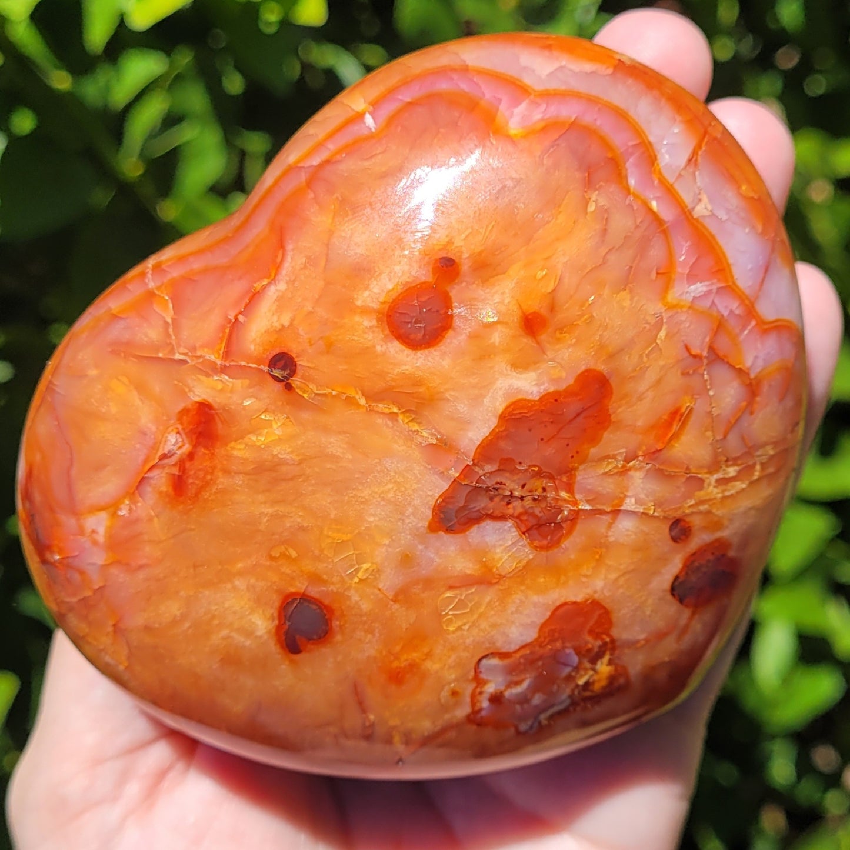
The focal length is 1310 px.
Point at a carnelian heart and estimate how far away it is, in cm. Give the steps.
Position in the image: (436, 422)
Opposite edges: (97, 666), (763, 189)
Apparent size = √((763 - 97)² + (666 - 189)²) = 819 px
Physical size ≈ 12.3 cm
Depth = focal length · physical size / apparent size = 1310 · 12.3 / 819 = 19.7 cm
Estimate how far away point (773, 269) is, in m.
0.199
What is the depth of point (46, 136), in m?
0.214
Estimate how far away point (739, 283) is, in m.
0.197
